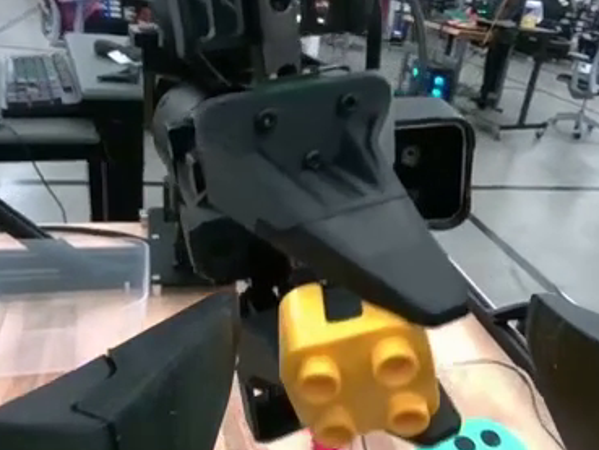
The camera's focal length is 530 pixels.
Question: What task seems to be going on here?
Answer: Robot grippers seem to be handling or passing a toy building block.

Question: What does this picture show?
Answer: A black robotic gripper holds a yellow toy brick above a wooden table, with a workspace of desks and equipment in the background.

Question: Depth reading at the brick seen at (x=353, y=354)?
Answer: 11 cm

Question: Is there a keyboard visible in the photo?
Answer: Yes, there is.

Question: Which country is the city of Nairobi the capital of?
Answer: Nairobi is the capital of Kenya.

